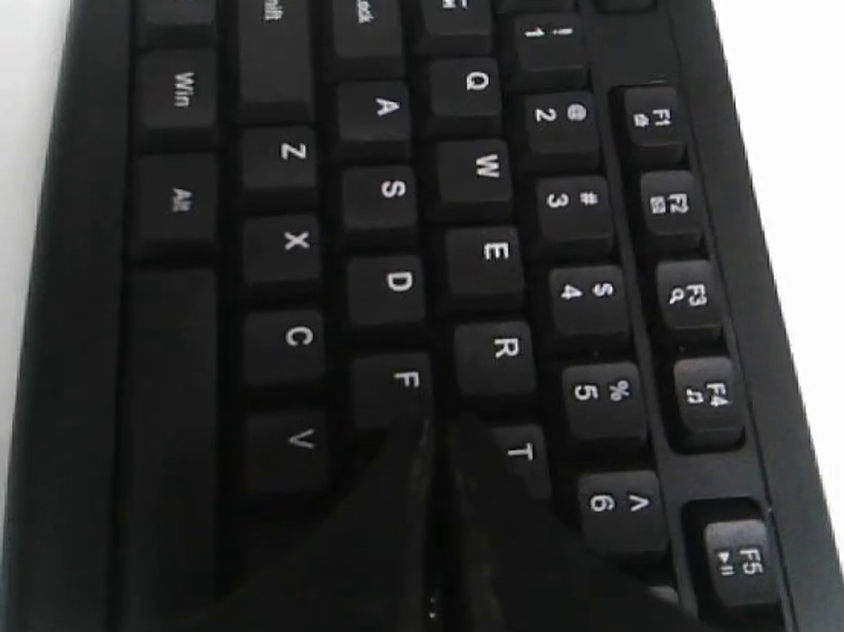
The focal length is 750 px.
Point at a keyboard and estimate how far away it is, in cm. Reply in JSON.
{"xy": [364, 202], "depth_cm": 14.5}
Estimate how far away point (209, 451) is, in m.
0.13
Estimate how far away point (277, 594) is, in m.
0.07
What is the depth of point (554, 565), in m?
0.07
